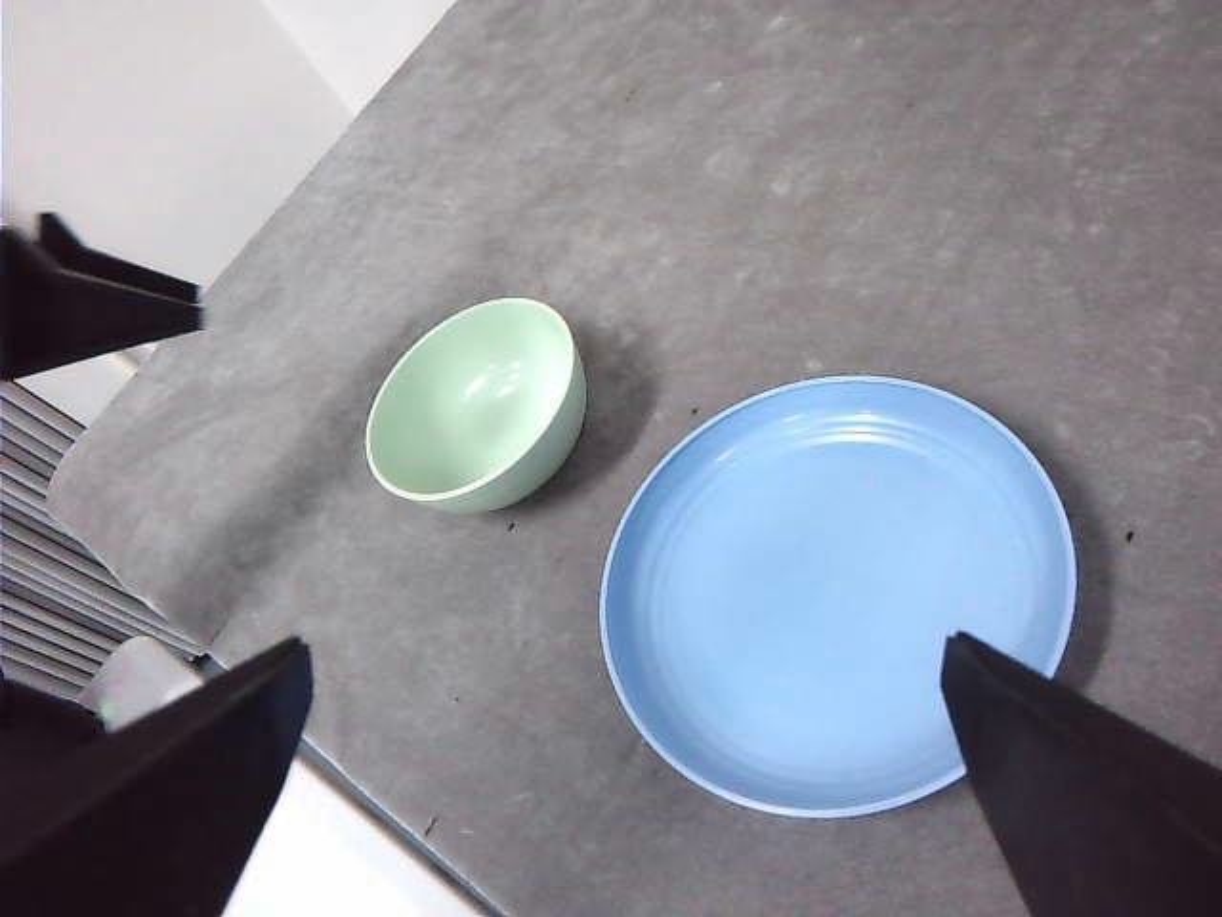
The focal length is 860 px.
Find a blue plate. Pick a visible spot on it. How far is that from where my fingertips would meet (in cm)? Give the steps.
Where the fingertips would meet: at (633, 663), depth ≈ 12.3 cm
Blue plate: at (846, 520), depth ≈ 39.0 cm
Forward = object depth - fingertip depth = 39.0 - 12.3 = 26.7 cm
Right of the fingertips ≈ 9.9 cm
Down from the fingertips ≈ 0.0 cm
Distance = sqrt(forward^2 + right^2 + down^2) = sqrt(26.7^2 + 9.9^2 + 0.0^2) = 28.5 cm
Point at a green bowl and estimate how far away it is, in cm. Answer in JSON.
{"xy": [478, 411], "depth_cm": 54.3}
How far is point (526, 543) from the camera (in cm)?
47.0
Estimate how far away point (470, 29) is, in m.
0.841
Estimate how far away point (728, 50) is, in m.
0.634
